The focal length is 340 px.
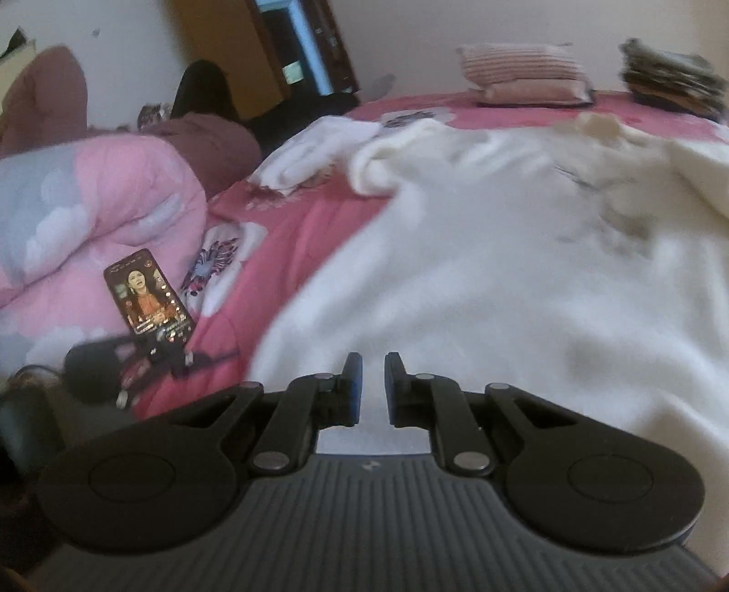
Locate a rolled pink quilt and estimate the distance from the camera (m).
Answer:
(91, 205), 0.308 m

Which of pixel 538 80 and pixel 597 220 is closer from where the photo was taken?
pixel 597 220

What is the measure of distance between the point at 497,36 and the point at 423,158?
4.697ft

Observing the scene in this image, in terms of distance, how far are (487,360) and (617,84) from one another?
1.673 metres

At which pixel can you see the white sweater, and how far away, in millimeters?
(501, 283), 263 millimeters

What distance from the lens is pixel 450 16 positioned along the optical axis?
1.326m

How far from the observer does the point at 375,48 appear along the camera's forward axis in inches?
67.87

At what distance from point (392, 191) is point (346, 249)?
0.421ft

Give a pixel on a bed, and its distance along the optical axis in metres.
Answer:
[292,237], 0.443 metres

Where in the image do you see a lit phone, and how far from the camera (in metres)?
(148, 292), 0.367 metres

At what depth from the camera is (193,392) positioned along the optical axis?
0.927 ft

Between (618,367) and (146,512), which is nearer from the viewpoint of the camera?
(146,512)

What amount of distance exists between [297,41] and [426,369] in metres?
2.705

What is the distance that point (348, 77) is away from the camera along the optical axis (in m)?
2.001

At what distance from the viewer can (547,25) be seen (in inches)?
42.43

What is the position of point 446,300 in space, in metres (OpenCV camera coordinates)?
(0.062, 0.014, 0.267)

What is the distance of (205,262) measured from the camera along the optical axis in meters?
0.482

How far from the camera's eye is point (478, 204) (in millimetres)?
361

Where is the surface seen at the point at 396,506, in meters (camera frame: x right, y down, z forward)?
(0.004, 0.035, 0.046)

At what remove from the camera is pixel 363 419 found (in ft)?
0.704

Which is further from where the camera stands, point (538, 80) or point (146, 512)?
point (538, 80)
